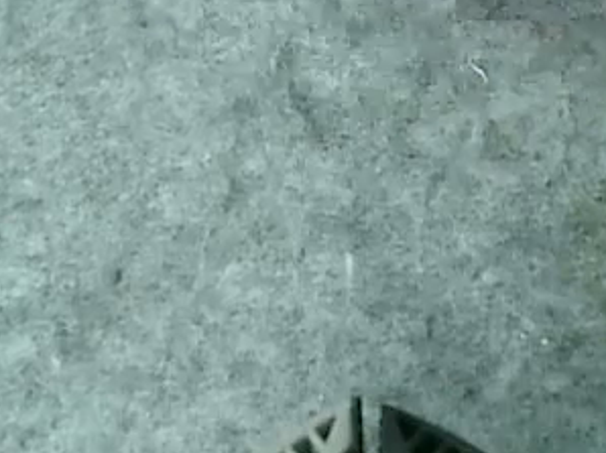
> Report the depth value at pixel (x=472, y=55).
Somewhere near 0.173 m.
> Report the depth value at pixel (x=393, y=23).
Somewhere near 0.177 m.
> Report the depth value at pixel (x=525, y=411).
Somewhere near 0.149 m.
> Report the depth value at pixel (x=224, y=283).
Somewhere near 0.166 m.
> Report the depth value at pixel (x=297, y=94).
Somewhere near 0.176 m.
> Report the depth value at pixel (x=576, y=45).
Somewhere near 0.170 m.
